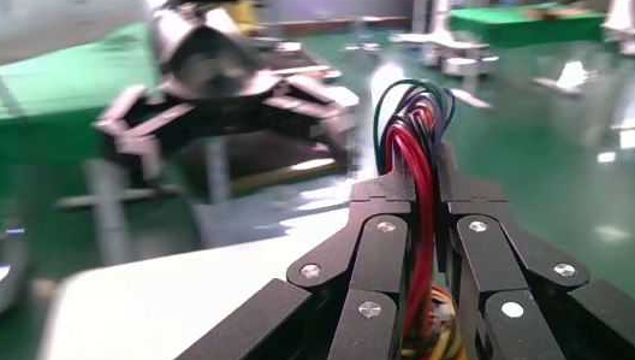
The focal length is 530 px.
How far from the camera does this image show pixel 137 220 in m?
2.47

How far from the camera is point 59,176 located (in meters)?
2.94

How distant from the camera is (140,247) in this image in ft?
7.49

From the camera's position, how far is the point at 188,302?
0.98m

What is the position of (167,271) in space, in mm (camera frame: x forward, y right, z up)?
(1064, -282, -174)

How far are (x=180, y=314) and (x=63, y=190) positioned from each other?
6.933ft

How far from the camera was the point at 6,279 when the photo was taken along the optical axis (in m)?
1.94

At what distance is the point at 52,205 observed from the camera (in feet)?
8.78

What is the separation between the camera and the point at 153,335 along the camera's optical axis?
91.4 cm

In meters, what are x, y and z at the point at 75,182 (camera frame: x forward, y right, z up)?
(2.880, -1.229, -0.007)

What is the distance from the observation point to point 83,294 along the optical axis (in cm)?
101.9

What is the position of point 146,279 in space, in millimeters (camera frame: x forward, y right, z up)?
(1048, -316, -186)

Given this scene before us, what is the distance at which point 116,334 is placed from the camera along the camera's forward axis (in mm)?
923
